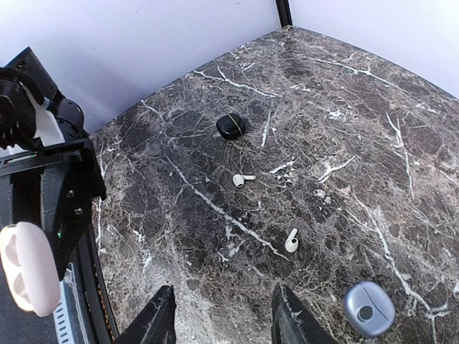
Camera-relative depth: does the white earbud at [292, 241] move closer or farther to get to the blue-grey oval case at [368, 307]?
closer
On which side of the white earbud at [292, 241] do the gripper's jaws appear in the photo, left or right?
left
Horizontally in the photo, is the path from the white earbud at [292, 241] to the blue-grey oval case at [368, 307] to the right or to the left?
right
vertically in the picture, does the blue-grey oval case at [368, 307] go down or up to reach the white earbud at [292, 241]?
up
